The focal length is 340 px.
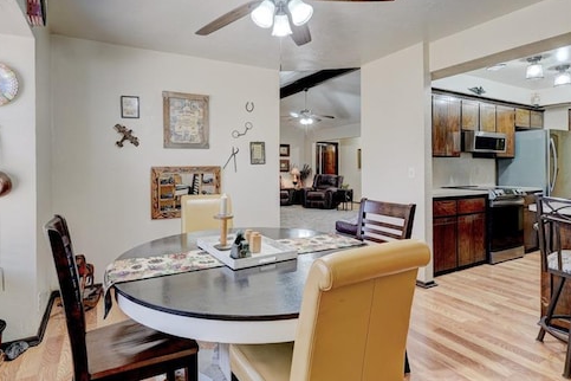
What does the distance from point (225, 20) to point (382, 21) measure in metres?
1.46

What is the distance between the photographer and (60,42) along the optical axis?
2985 millimetres

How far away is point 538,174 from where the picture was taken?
489 centimetres

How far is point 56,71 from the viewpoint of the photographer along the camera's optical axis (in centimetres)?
299

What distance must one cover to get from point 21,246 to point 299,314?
7.09ft

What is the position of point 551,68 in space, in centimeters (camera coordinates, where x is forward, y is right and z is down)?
(433, 336, -156)

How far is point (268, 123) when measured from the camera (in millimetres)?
4154

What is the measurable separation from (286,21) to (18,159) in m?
1.95

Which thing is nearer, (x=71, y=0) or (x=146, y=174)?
(x=71, y=0)

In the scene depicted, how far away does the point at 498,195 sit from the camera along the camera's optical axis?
415cm

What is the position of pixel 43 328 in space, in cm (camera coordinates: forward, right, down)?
(247, -175, 98)

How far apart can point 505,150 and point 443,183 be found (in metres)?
1.12

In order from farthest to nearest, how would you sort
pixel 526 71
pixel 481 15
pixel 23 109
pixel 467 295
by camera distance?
pixel 526 71
pixel 467 295
pixel 481 15
pixel 23 109

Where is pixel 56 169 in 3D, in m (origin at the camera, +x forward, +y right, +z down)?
(3.05, -2.10, -0.19)

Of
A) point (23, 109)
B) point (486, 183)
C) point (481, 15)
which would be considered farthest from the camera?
point (486, 183)

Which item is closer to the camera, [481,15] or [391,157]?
[481,15]

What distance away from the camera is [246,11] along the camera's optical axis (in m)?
1.89

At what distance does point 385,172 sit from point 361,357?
304 centimetres

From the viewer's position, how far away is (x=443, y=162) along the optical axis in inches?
185

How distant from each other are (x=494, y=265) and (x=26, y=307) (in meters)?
4.63

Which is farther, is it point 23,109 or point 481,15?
point 481,15

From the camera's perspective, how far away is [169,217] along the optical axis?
3.59 meters

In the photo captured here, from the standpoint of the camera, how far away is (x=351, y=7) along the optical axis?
250 centimetres
